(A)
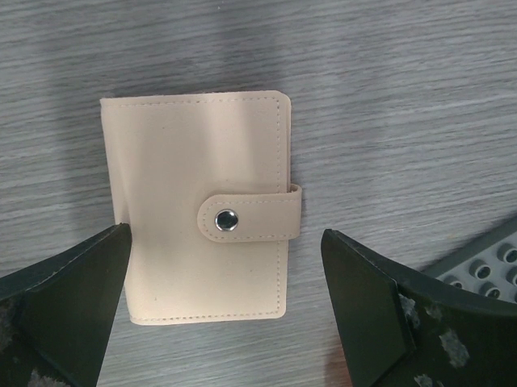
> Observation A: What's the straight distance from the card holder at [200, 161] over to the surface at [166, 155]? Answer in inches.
That's roughly 0.5 inches.
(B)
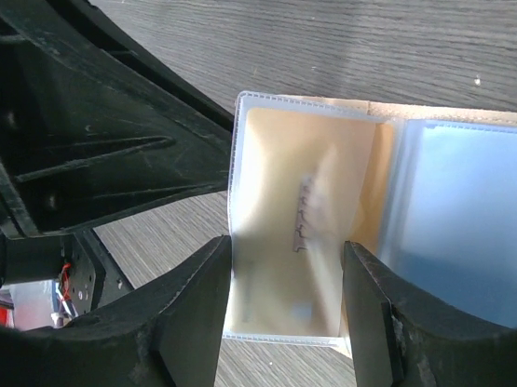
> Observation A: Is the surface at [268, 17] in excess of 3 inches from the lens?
Yes.
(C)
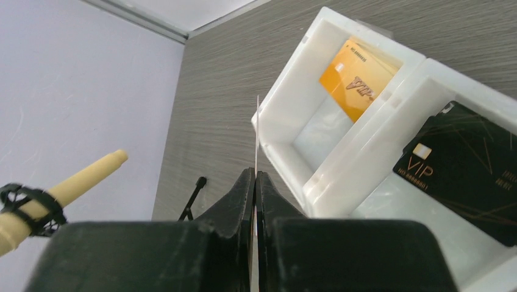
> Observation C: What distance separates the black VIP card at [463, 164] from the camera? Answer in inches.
The depth is 7.2 inches.
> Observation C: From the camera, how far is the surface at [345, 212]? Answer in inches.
The surface at [345, 212] sits about 10.5 inches away.
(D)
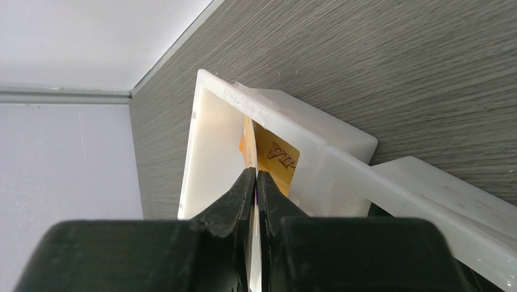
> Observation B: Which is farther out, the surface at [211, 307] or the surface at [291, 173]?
I'd go with the surface at [291, 173].
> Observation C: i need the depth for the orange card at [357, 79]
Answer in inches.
Maybe 10.3 inches.
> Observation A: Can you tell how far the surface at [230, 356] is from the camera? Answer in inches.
7.5 inches.
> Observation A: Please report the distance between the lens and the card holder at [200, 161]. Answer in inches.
5.6 inches.
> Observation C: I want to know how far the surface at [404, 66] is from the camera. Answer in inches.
Approximately 7.4 inches.
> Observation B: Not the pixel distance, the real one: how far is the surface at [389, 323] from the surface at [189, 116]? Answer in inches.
Close to 3.6 inches.
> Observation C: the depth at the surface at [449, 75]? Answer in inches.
6.6 inches, roughly.
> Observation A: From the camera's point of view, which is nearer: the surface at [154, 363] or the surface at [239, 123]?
Pretty sure it's the surface at [239, 123].
